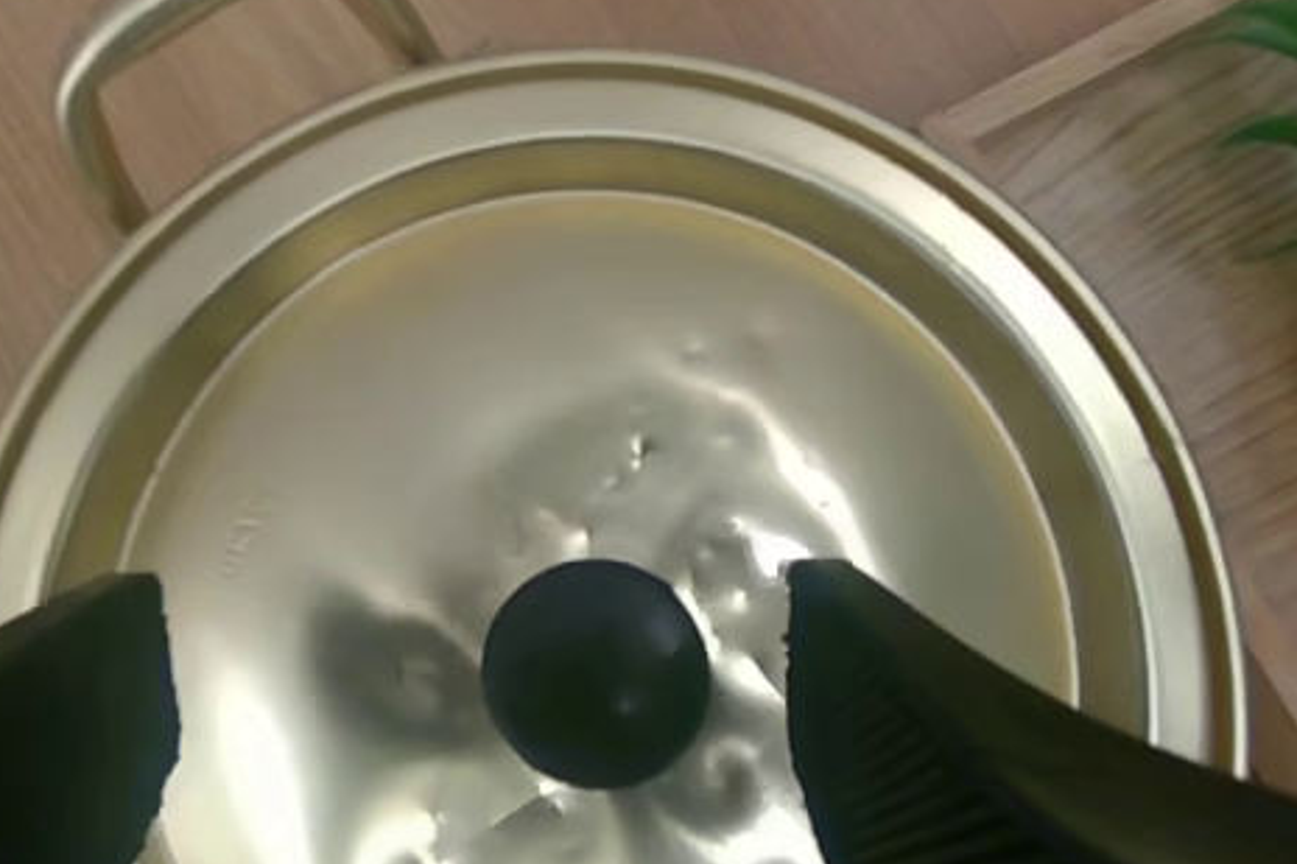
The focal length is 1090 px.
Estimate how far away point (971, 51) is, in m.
0.25
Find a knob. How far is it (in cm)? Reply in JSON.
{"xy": [591, 672], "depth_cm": 11.7}
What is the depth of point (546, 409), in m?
0.15
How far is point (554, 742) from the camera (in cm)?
11.8
